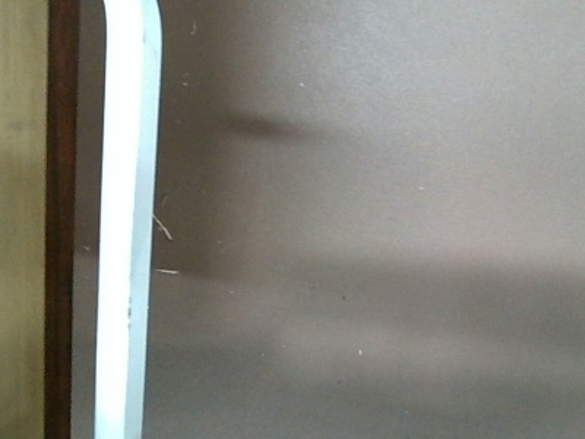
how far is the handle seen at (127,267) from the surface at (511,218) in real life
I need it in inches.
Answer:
7.2 in
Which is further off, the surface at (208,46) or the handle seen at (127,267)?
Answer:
the surface at (208,46)
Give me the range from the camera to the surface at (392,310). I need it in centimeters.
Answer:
26.6 cm
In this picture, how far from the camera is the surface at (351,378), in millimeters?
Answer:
275 mm
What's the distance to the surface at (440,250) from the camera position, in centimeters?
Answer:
25.8 cm
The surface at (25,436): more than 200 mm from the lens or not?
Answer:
no
